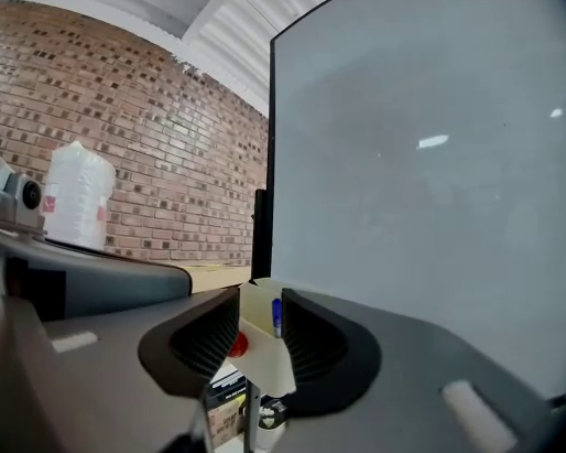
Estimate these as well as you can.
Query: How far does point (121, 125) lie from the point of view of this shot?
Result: 22.6 inches.
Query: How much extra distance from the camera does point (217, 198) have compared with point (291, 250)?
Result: 33.9 inches.
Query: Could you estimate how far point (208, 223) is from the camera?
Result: 42.7 inches.
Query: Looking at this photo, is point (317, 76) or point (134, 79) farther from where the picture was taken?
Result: Point (134, 79).
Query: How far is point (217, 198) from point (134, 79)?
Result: 40.2 inches.
